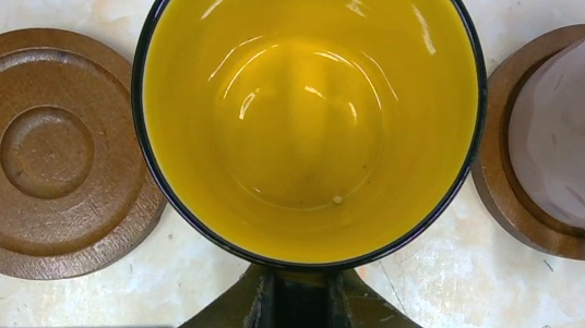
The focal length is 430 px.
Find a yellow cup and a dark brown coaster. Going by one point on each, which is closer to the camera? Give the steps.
Yellow cup: pixel (309, 87), depth ≈ 14.5 cm
Dark brown coaster: pixel (54, 195), depth ≈ 18.8 cm
Compare the depths: 14.5 < 18.8
Closer: yellow cup
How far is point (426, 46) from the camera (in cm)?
11.6
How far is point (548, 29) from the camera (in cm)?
20.5
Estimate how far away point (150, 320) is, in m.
0.195
